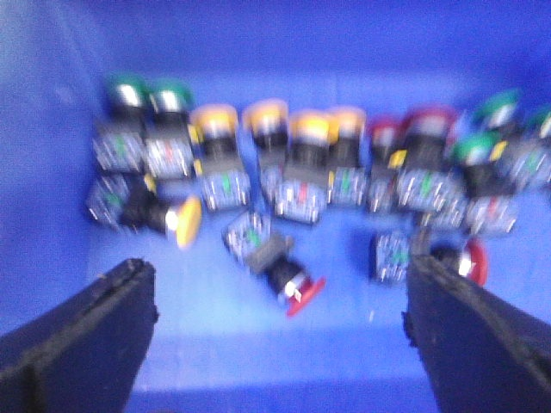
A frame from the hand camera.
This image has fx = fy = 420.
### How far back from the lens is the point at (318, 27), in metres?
0.321 metres from the camera.

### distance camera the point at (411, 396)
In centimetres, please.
29.6 centimetres or so.

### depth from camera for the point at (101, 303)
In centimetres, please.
It's 8.5 centimetres away.

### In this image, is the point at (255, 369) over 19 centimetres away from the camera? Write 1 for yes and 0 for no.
1

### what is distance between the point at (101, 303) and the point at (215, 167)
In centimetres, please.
Just about 23.4 centimetres.

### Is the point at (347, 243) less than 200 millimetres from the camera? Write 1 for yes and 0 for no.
0

